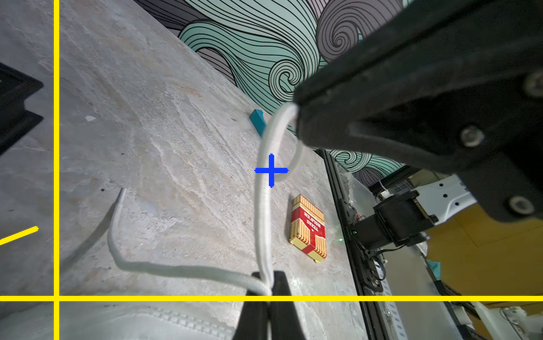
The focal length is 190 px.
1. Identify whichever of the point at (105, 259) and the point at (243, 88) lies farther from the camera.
the point at (243, 88)
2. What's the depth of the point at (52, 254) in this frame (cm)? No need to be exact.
14 centimetres
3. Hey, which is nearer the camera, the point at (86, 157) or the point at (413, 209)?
the point at (86, 157)
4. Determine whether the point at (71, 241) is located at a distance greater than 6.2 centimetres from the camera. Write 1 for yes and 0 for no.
1
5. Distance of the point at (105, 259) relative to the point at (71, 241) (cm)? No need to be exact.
3 centimetres
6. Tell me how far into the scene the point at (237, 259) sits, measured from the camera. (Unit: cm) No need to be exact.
23 centimetres
